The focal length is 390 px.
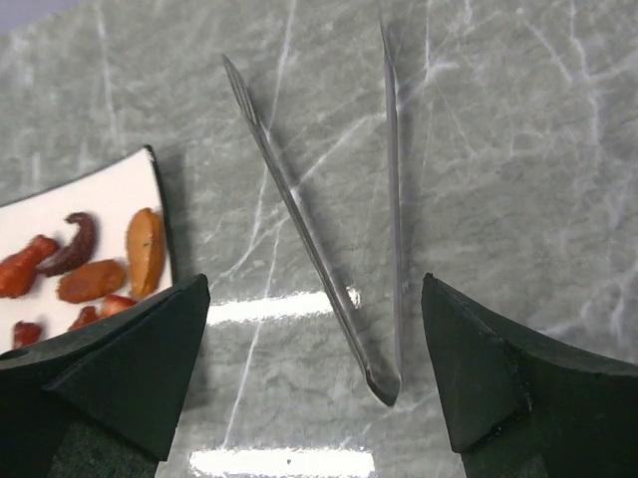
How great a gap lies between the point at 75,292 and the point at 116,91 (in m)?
0.194

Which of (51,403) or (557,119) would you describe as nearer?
(51,403)

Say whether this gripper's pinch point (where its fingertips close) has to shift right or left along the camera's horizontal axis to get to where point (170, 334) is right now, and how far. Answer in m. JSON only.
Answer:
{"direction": "left", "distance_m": 0.041}

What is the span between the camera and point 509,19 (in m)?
0.270

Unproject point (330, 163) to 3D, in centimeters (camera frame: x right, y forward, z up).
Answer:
(0.3, 29.0, 5.4)

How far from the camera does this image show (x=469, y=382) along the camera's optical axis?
97 millimetres

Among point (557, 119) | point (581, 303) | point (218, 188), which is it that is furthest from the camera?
point (218, 188)

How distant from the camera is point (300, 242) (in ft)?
0.936

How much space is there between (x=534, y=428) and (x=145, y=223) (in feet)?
0.945

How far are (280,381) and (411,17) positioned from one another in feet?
0.928

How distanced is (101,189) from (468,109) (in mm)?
299

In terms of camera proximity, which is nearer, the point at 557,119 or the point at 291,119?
the point at 557,119

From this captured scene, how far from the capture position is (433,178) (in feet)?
0.869

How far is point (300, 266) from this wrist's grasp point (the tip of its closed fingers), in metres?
0.134

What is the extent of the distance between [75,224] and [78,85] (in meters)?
0.154

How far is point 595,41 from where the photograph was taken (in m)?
0.250

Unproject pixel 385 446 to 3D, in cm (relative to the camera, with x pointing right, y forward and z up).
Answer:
(3.6, 24.2, -13.0)

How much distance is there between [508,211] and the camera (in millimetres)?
247

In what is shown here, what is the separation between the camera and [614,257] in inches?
8.83

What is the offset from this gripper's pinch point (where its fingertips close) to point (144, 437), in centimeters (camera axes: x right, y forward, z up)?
(-4.1, -5.0, -3.3)

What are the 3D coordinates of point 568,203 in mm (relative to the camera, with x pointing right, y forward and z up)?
(148, 237, 20)

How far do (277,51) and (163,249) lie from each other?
7.31 inches

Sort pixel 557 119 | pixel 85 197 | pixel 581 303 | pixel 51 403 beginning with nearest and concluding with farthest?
1. pixel 51 403
2. pixel 581 303
3. pixel 557 119
4. pixel 85 197

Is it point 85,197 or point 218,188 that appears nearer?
point 218,188

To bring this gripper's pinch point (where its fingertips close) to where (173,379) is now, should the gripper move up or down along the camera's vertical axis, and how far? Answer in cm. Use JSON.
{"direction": "down", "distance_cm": 2.5}

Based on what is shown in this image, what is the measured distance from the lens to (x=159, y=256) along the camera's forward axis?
0.969ft

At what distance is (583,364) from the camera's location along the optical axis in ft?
0.219
